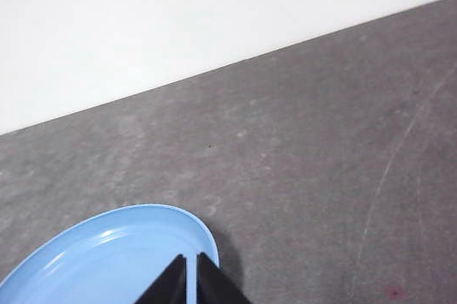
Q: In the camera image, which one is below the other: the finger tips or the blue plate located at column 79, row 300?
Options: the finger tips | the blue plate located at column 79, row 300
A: the blue plate located at column 79, row 300
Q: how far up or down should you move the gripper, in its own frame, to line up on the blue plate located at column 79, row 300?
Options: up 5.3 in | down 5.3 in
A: down 5.3 in
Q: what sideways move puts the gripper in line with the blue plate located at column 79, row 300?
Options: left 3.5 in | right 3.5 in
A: left 3.5 in
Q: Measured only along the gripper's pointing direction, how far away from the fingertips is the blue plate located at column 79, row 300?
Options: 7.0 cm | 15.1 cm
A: 15.1 cm
